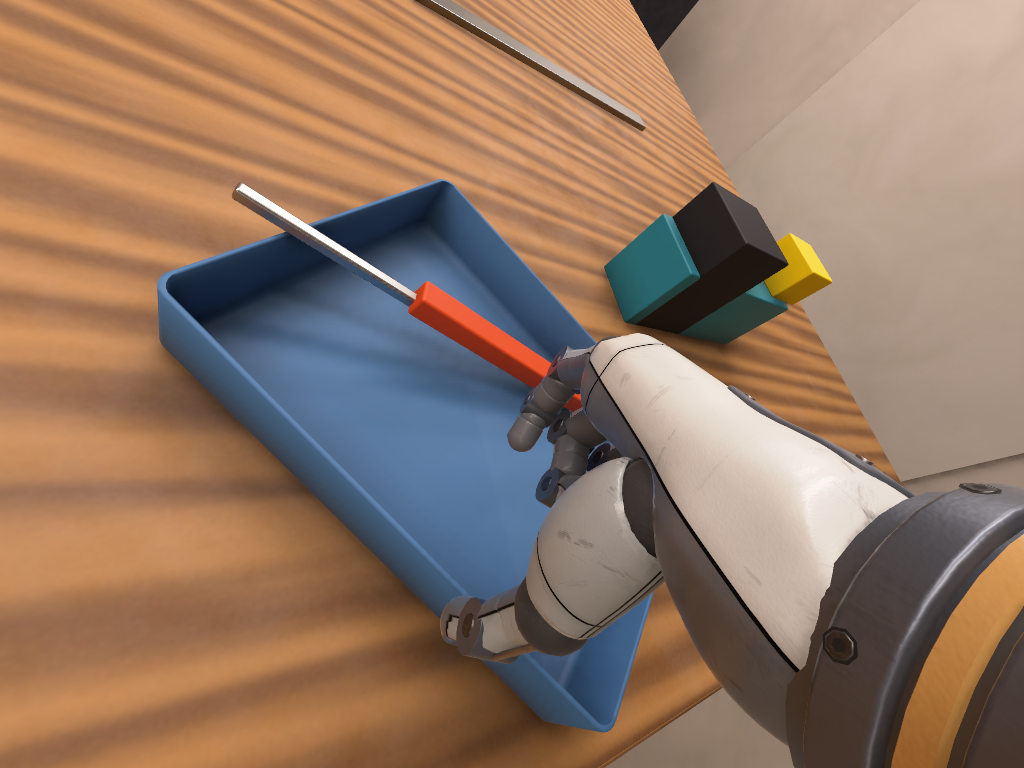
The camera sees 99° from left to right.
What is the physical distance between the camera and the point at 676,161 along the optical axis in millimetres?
882

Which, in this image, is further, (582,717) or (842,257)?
(842,257)

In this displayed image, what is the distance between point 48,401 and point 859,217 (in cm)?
261.5

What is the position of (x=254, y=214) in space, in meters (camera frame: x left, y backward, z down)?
(0.169, -0.287, -0.111)

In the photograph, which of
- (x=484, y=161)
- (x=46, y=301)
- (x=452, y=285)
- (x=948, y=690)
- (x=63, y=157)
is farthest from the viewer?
(x=484, y=161)

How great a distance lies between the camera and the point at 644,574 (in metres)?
0.094

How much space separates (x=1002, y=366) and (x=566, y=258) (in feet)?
6.744

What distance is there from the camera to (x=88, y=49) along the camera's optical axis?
273 millimetres

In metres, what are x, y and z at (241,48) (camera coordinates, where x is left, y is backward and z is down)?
(0.214, -0.346, -0.266)

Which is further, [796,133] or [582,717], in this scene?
[796,133]

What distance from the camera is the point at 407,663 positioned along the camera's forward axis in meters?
0.222

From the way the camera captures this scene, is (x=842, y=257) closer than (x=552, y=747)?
No

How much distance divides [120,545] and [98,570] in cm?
1.1

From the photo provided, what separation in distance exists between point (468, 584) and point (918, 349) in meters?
2.284

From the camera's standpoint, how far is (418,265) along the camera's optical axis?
34.6cm

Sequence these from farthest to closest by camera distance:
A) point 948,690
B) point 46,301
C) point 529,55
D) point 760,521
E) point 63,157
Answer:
point 529,55, point 63,157, point 46,301, point 760,521, point 948,690

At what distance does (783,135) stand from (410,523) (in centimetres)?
281.6

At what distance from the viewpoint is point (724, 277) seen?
44.5 cm

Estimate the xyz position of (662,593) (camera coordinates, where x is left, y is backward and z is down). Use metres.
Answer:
(-0.118, -0.342, 0.164)

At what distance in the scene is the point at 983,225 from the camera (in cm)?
165.2

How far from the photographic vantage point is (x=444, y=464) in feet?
0.921

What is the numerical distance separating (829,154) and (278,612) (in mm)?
2747

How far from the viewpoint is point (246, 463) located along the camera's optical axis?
22.1 centimetres
